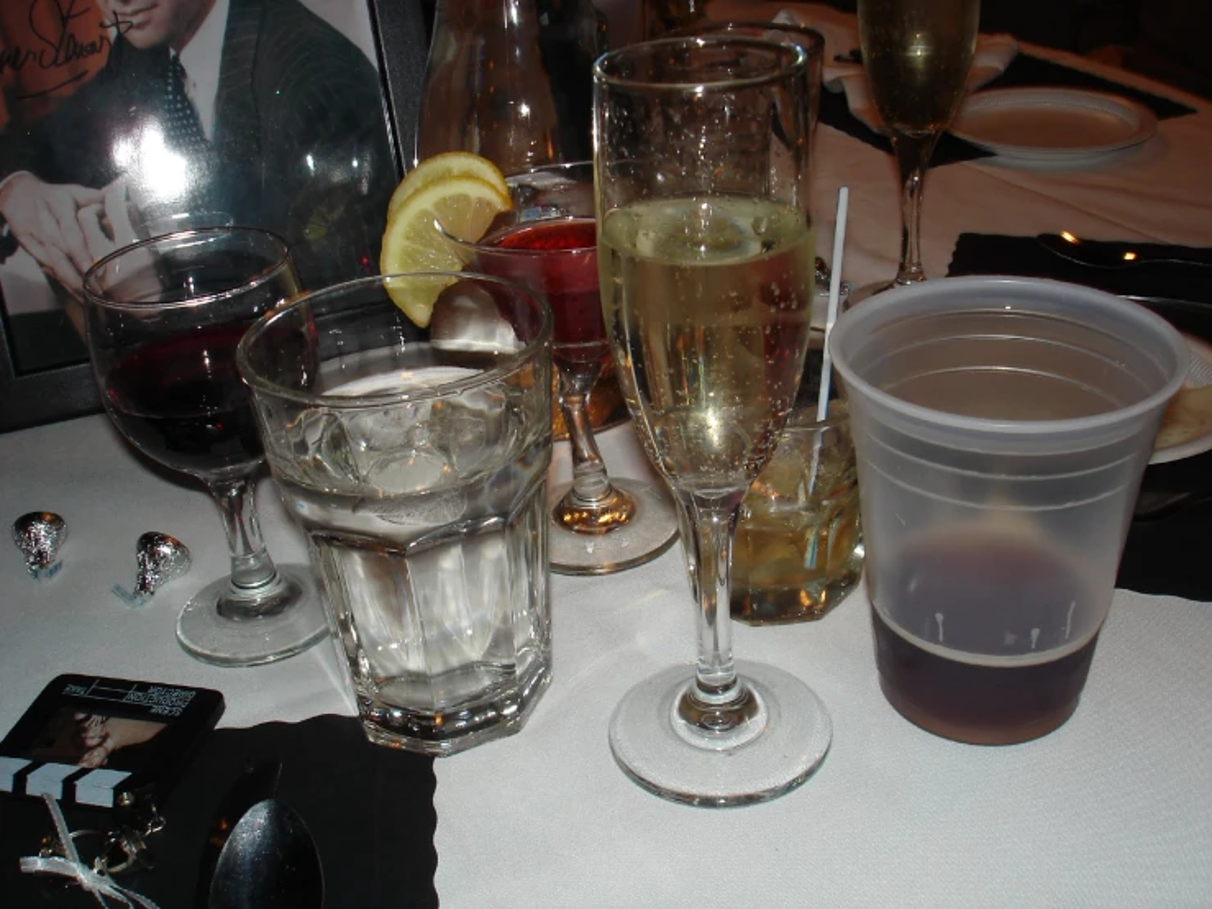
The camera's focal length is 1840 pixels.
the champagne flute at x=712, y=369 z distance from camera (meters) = 0.474
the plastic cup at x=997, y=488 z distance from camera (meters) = 0.470
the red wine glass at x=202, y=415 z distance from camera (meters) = 0.556
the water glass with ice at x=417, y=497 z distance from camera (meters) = 0.509
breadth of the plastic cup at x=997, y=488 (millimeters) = 75
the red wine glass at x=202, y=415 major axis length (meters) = 0.133
